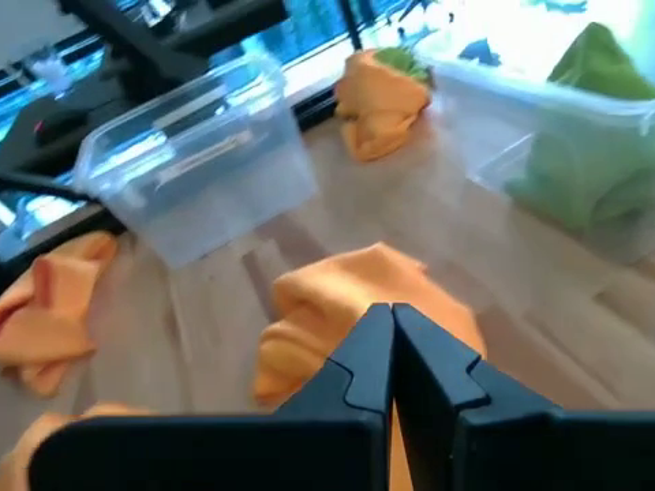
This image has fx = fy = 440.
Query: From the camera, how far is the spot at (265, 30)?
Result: 99.6 cm
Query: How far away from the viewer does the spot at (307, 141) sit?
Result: 70.1 cm
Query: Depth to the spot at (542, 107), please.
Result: 30.2 cm
